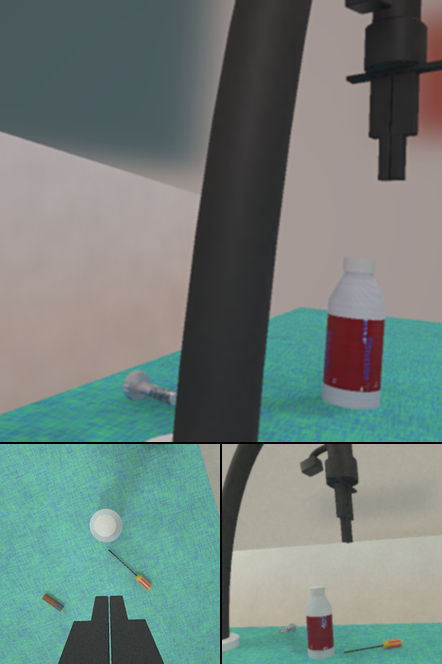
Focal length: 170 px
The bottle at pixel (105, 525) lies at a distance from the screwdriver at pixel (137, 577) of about 0.174 meters.
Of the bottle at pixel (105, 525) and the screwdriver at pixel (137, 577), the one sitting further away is the screwdriver.
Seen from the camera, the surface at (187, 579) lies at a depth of 0.386 meters.
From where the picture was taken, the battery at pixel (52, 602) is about 0.383 meters away.
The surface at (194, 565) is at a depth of 0.381 meters.
